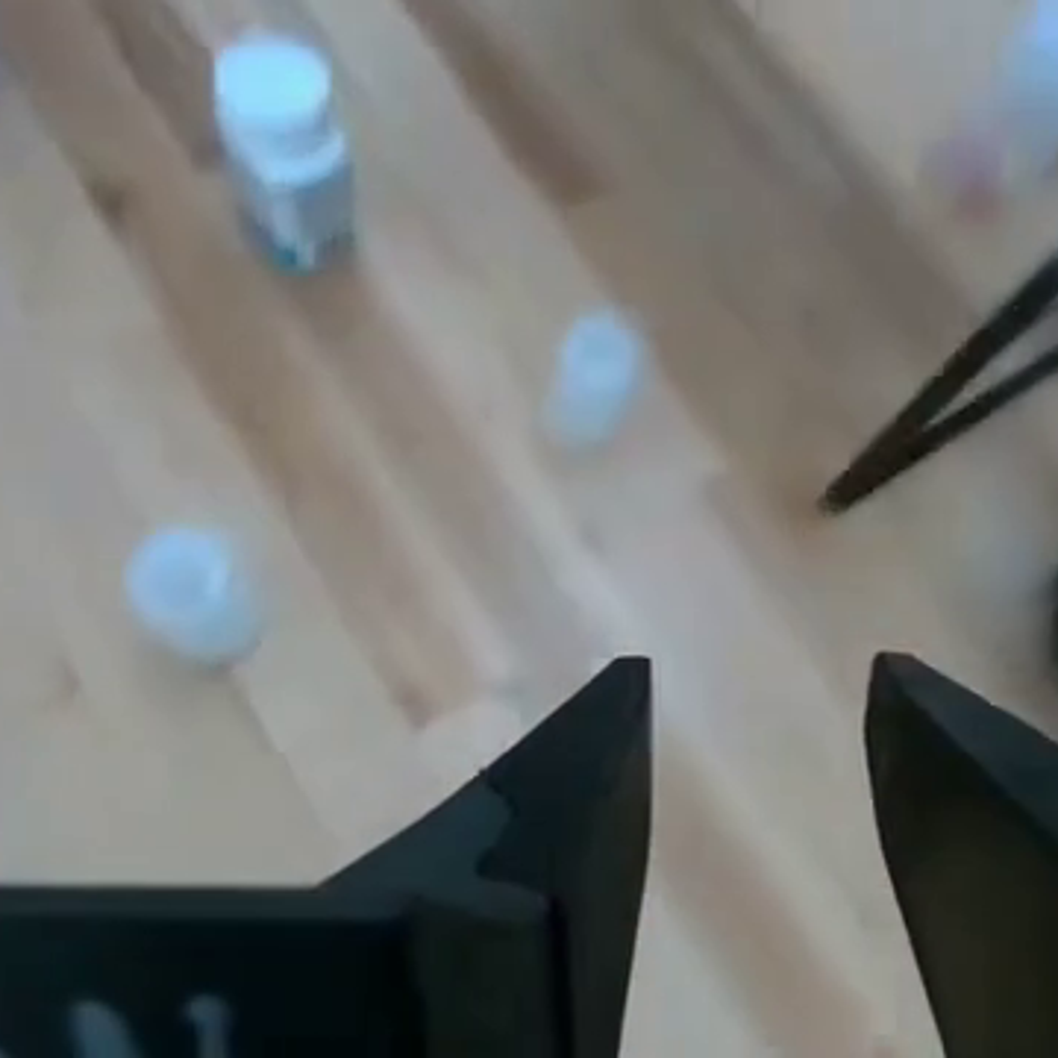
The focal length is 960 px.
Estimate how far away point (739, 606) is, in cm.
41.0
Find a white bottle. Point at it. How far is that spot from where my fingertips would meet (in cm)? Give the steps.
Where the fingertips would meet: at (762, 696), depth: about 10.9 cm
White bottle: at (280, 130), depth: about 34.5 cm
Forward = object depth - fingertip depth = 34.5 - 10.9 = 23.6 cm
Right of the fingertips: about -15.2 cm
Down from the fingertips: about -16.5 cm
Straight-line distance = sqrt(forward^2 + right^2 + down^2) = sqrt(23.6^2 + (-15.2)^2 + (-16.5)^2) = 32.6 cm
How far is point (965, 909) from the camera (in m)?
0.08
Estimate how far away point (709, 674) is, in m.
0.40
